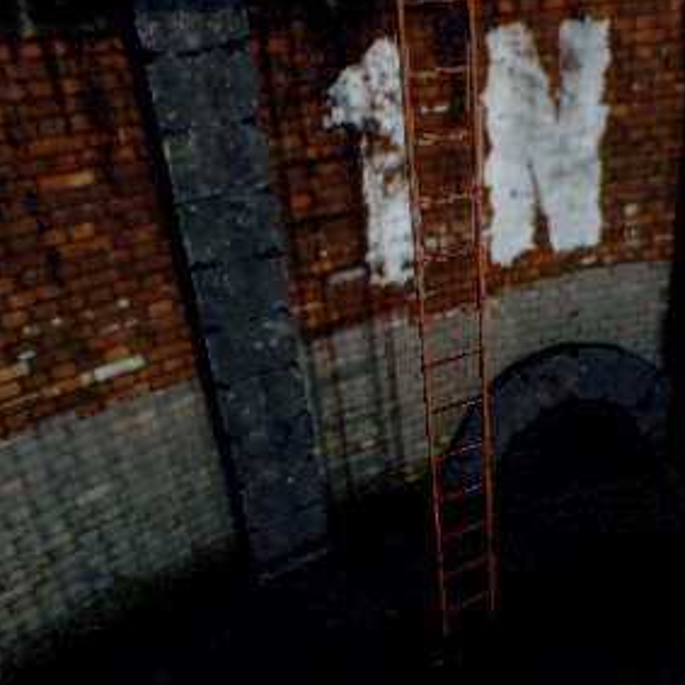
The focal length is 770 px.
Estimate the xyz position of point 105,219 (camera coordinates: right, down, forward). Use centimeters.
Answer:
(-137, -66, 486)

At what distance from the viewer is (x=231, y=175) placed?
5.06m

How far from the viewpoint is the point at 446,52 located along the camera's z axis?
5.75m

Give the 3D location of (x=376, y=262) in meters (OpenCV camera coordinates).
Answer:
(0.27, -0.53, 5.93)

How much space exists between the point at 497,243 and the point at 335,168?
146 cm

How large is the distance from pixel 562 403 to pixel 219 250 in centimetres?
329

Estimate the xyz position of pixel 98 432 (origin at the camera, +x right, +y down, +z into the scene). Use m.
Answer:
(-1.54, 0.60, 4.98)

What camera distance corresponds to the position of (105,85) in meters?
4.76

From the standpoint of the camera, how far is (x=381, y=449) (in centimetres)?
634

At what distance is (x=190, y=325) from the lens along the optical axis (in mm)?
5288

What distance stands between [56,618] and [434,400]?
3.31 m

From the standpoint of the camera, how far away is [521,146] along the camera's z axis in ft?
20.0

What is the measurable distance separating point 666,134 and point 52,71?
172 inches

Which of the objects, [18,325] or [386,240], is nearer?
[18,325]

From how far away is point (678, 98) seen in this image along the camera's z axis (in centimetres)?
619

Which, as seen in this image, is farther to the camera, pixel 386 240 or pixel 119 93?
pixel 386 240

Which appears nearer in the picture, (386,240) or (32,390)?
(32,390)

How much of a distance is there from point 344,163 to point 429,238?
87 cm

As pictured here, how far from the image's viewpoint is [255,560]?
5717 mm

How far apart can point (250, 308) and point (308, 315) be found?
1.97 ft

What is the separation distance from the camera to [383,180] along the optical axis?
19.1ft
